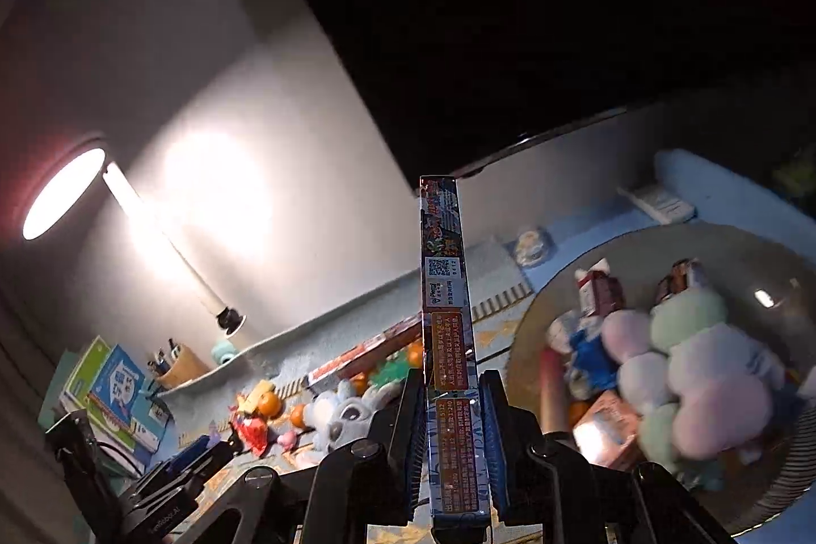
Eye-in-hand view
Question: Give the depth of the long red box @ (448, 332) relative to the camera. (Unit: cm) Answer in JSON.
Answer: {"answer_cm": 12.2}

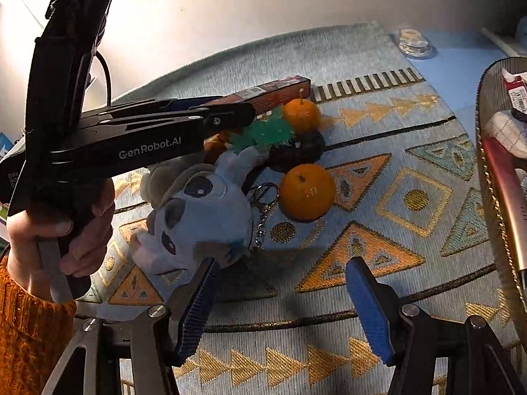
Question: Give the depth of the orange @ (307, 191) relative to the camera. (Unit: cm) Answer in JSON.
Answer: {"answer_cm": 15.2}

